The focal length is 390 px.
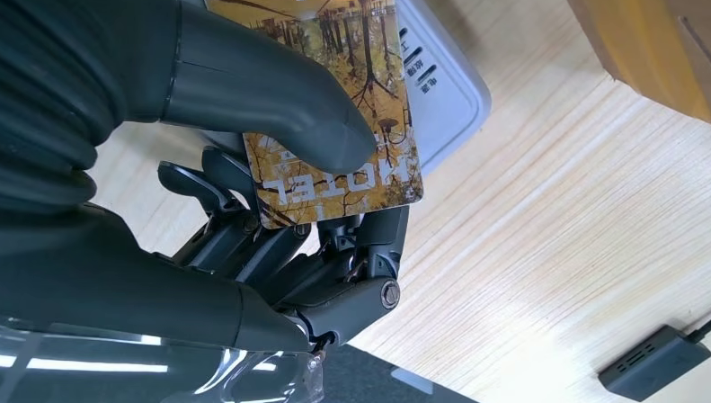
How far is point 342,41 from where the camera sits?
114mm

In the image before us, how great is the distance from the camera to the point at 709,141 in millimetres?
208

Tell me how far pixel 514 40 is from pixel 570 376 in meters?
0.272

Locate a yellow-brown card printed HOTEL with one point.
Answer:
(343, 186)

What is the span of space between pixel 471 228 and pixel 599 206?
0.253ft

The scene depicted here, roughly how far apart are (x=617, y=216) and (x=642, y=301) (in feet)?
0.293

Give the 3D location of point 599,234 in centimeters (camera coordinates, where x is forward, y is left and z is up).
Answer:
(23.2, -15.0, -2.0)

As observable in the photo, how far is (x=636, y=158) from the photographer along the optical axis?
0.682 feet

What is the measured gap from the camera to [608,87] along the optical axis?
18.6 centimetres

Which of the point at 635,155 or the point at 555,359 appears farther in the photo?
the point at 555,359

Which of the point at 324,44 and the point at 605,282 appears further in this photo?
the point at 605,282

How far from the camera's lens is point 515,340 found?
275 mm

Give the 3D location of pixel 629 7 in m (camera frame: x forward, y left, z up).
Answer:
(0.121, -0.087, 0.061)

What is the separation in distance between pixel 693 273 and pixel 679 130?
0.390ft

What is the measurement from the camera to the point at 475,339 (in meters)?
0.269

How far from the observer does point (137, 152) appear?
0.178 m

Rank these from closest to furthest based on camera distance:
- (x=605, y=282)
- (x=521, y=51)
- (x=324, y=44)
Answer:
(x=324, y=44)
(x=521, y=51)
(x=605, y=282)

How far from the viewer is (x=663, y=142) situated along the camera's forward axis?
0.205m

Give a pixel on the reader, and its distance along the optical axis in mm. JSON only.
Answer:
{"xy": [443, 90], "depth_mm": 137}
